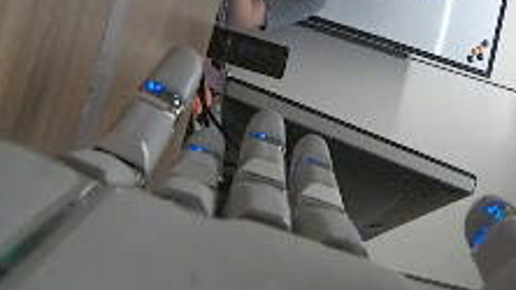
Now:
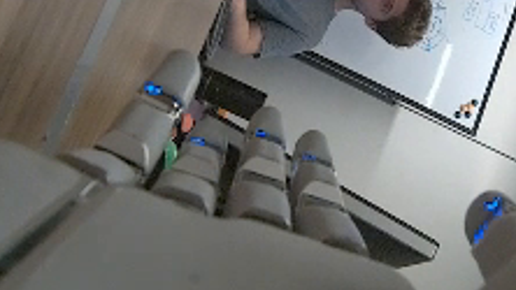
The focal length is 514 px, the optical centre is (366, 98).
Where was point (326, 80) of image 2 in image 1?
[333, 42]
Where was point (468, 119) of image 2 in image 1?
[481, 61]
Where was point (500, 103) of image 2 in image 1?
[511, 40]
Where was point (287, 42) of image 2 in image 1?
[291, 10]
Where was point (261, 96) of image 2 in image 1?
[285, 51]
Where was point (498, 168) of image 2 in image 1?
out of view
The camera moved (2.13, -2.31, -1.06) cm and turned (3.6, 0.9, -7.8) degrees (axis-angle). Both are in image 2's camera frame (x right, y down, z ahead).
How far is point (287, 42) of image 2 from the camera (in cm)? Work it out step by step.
In image 1: (291, 10)
Lens distortion: small, but non-square pixels can throw off triangulation
Depth ≈ 169.9 cm
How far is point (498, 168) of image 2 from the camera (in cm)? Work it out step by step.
In image 1: out of view, so can't triangulate
Depth ≈ 238.6 cm
